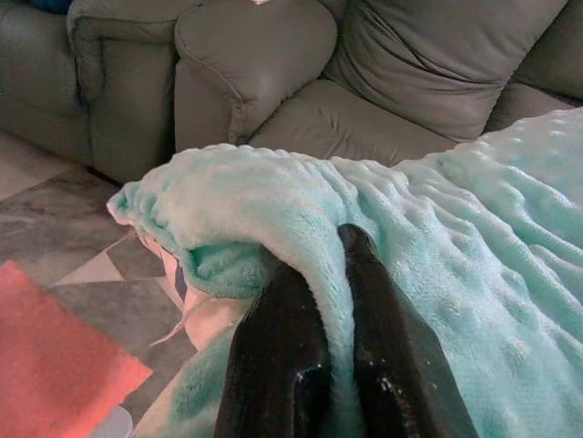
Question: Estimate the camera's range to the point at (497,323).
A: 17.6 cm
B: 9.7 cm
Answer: B

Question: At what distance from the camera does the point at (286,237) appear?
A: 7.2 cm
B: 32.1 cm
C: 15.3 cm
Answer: A

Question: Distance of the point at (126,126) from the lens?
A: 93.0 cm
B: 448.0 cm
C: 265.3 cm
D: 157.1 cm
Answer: A

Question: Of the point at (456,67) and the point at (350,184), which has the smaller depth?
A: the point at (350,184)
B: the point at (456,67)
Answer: A

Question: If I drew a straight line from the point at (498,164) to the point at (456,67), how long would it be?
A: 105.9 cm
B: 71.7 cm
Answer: A

